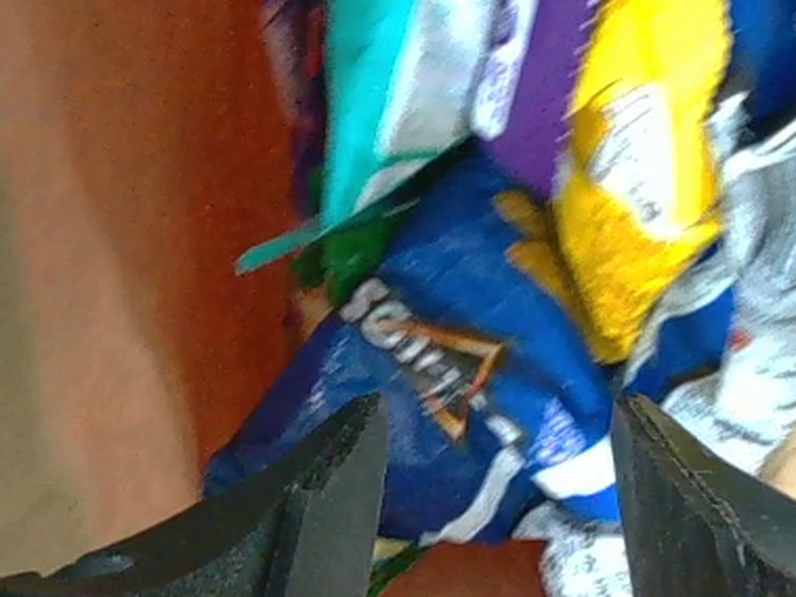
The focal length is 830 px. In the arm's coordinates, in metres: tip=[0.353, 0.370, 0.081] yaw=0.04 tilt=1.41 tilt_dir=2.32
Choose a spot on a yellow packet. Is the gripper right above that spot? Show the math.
Yellow packet: pixel (637, 183)
Spot straight below the gripper: (768, 406)
Gap right in the image ~ 0.009 m, after correcting for the viewing angle (in raw pixels, the point is left of the landing spot)
Gap up in the image ~ 0.042 m
Image right, in the arm's axes = (cos(yaw), sin(yaw)) = (cos(0.04), sin(0.04)) = (0.999, 0.040)
Image up, in the arm's axes = (-sin(yaw), cos(yaw)) = (-0.040, 0.999)
Move = gap right * image right + gap up * image up = 0.009 * (0.999, 0.040) + 0.042 * (-0.040, 0.999) = (0.007, 0.042) m
Goal = tip + move = (0.353, 0.370) + (0.007, 0.042) = (0.360, 0.412) m
Distance to move = sqrt(0.007**2 + 0.042**2) = 0.043 m
Lined up (within 0.02 m)? 0.043 >= 0.02, so no
